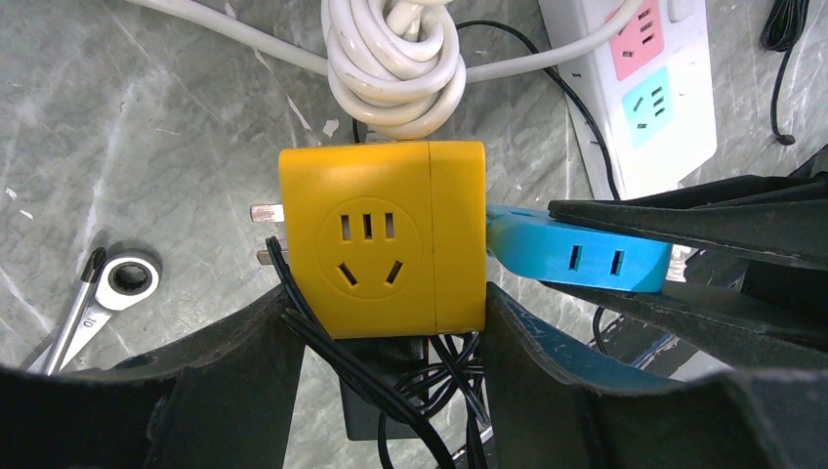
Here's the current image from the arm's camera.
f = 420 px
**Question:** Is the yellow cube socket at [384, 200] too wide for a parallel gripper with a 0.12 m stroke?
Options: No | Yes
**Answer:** No

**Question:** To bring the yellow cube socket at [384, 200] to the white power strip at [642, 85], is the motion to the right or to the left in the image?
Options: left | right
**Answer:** right

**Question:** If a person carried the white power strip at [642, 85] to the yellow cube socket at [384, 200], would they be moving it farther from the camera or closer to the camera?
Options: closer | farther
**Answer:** closer

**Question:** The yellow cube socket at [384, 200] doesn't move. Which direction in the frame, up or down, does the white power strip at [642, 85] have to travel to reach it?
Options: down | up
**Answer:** down

